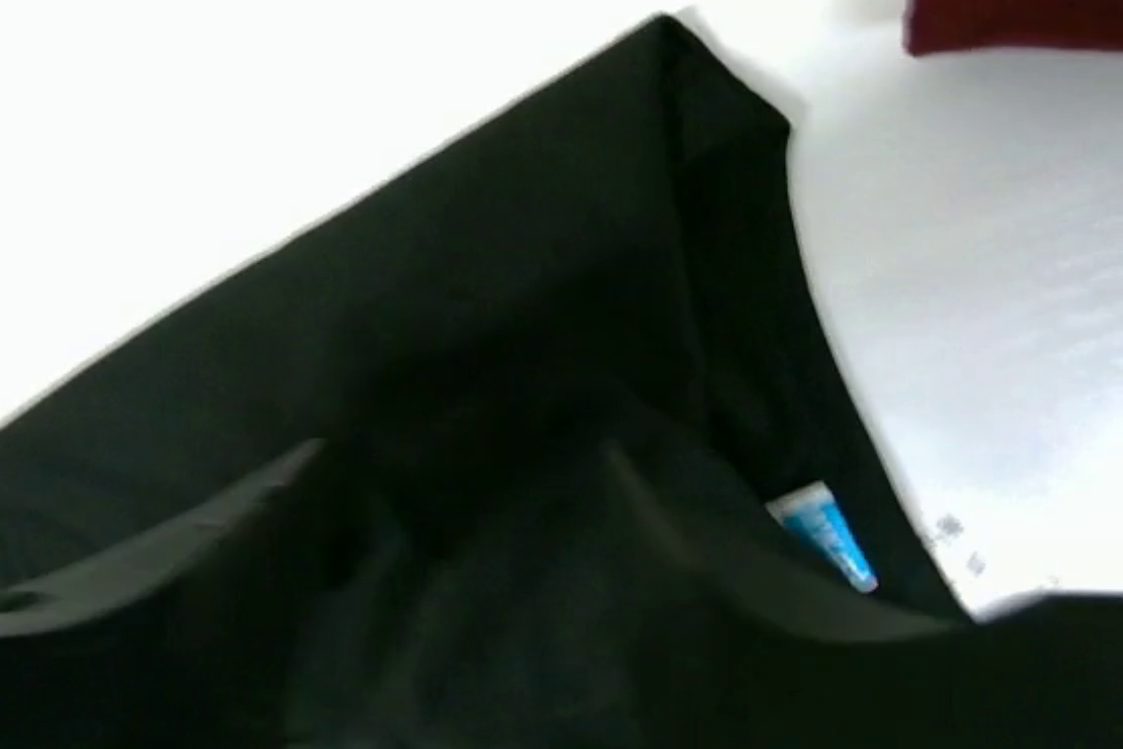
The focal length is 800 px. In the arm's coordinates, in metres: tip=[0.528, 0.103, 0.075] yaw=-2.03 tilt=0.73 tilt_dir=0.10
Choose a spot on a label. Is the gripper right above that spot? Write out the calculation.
Label: pixel (806, 511)
Spot straight below the gripper: (557, 390)
Offset right in the picture: about 0.059 m
Offset up in the picture: about -0.022 m
Picture right, in the arm's axes = (cos(yaw), sin(yaw)) = (cos(-2.03), sin(-2.03)) = (-0.443, -0.896)
Picture up, in the arm's axes = (-sin(yaw), cos(yaw)) = (0.896, -0.443)
Move = offset right * picture right + offset up * picture up = 0.059 * (-0.443, -0.896) + (-0.022) * (0.896, -0.443) = (-0.046, -0.043) m
Target = tip + move = (0.528, 0.103) + (-0.046, -0.043) = (0.482, 0.060) m
Distance to move = sqrt((-0.046)^2 + (-0.043)^2) = 0.063 m
Lined up (within 0.02 m)? 0.063 >= 0.02, so no
